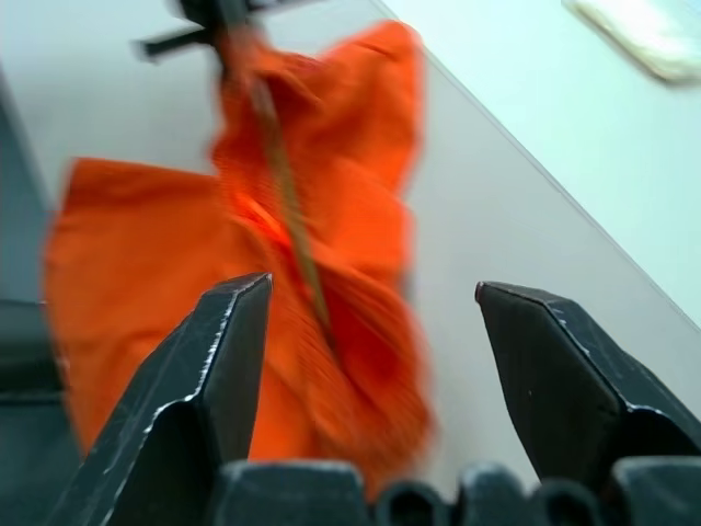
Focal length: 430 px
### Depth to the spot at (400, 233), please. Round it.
28 centimetres

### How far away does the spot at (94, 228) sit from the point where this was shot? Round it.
30 centimetres

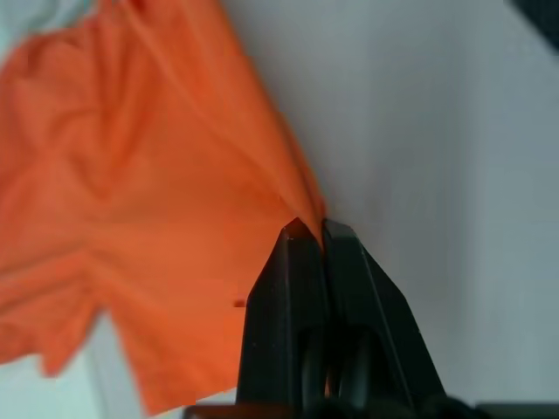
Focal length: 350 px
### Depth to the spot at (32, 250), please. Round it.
25 centimetres

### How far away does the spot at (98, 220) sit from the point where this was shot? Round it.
22 centimetres

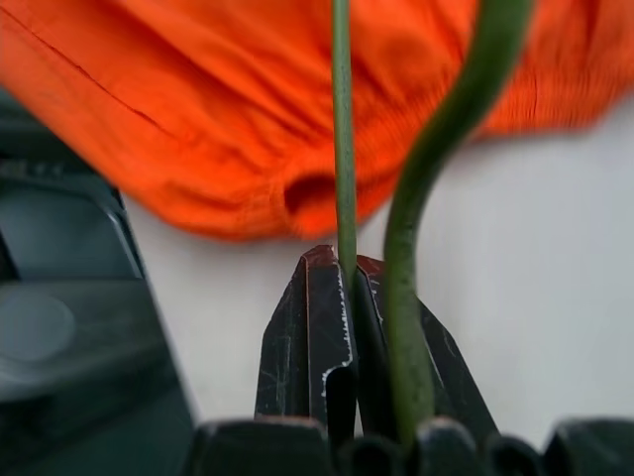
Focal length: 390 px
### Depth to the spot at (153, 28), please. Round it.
16 centimetres

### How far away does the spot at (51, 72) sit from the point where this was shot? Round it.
16 centimetres

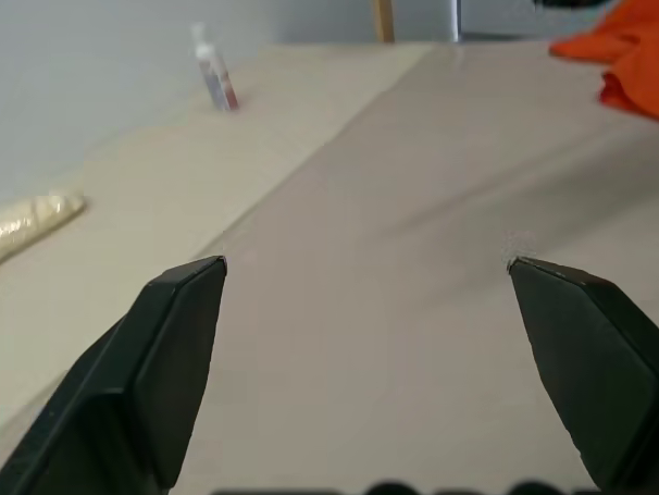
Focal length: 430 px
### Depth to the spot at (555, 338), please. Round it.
9 centimetres

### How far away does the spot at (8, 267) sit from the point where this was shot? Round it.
49 centimetres

